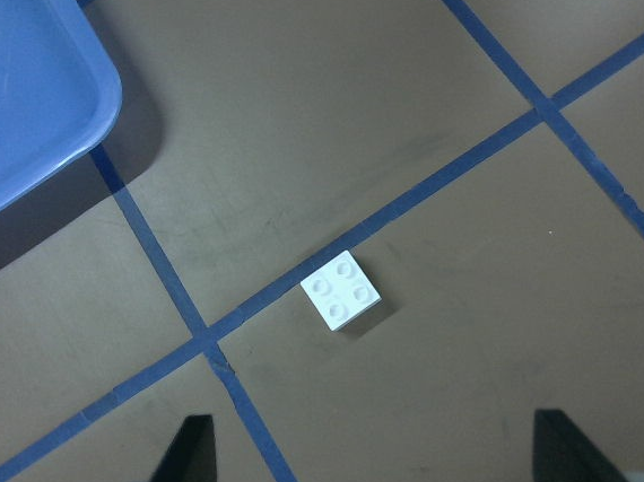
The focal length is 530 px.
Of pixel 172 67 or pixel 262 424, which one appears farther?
pixel 172 67

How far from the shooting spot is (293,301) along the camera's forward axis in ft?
0.987

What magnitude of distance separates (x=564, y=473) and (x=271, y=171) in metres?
0.232

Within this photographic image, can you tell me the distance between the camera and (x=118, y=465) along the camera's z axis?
0.987 ft

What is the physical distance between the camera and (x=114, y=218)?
12.88 inches

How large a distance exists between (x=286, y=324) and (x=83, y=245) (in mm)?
138

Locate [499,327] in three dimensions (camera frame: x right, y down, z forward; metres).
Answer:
(0.095, 0.047, 0.280)

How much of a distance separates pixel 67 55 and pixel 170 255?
15.8 centimetres

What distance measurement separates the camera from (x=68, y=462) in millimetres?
306

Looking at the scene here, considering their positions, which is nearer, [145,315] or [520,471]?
[520,471]

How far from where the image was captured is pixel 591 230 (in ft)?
0.922

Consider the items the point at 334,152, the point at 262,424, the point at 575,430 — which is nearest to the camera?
the point at 575,430

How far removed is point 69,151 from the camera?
1.000ft

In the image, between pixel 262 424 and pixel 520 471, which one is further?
pixel 262 424

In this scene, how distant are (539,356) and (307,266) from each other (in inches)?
5.26

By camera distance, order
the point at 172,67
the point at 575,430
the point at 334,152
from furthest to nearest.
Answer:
1. the point at 172,67
2. the point at 334,152
3. the point at 575,430

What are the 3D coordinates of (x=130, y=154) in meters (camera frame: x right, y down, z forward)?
(-0.121, -0.055, 0.333)

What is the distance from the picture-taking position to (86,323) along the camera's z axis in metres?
0.318

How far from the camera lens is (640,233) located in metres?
0.277

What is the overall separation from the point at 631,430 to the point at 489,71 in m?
0.208

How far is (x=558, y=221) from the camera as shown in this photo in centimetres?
28.4

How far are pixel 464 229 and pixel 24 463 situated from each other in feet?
0.946

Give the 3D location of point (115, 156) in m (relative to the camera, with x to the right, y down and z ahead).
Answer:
(-0.130, -0.054, 0.334)
